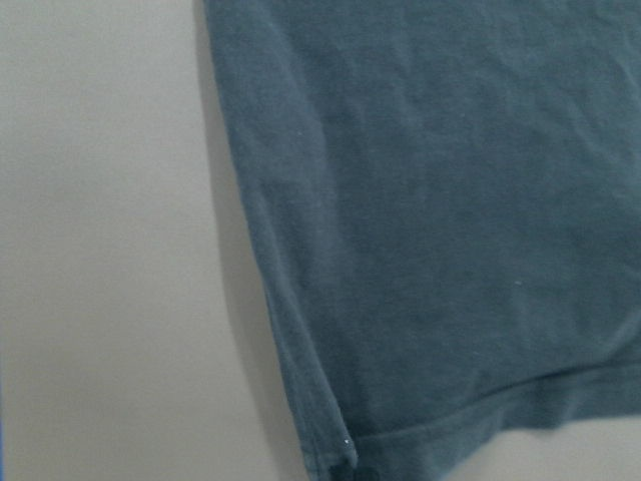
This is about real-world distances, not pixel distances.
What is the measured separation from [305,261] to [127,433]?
92 millimetres

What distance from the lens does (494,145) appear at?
20.8 centimetres

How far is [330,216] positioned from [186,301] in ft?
0.217

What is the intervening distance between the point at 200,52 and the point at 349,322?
0.129 metres

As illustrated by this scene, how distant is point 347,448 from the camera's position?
6.98 inches

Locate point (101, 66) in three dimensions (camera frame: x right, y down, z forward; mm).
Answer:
(-90, -73, 191)

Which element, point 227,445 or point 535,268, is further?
point 535,268

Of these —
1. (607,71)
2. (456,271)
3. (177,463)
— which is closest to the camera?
(177,463)

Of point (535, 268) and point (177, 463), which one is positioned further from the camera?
point (535, 268)

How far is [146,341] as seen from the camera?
0.178 m

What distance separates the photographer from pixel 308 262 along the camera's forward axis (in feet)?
0.616

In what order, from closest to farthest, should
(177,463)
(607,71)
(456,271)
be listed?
(177,463)
(456,271)
(607,71)

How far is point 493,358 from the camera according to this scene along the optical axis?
0.190 meters

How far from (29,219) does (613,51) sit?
10.65 inches

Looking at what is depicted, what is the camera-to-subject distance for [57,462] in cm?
16.8

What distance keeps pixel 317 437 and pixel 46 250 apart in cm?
12.6

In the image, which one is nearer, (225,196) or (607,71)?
(225,196)

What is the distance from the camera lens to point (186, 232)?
0.186 m

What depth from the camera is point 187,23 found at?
19.8 cm

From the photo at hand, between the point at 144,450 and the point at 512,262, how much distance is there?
16.5cm

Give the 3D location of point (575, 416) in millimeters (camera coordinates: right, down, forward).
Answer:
(110, 75, 201)

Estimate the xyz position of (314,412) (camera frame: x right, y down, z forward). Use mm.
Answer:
(-2, 65, 178)

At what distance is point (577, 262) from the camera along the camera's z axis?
203 mm
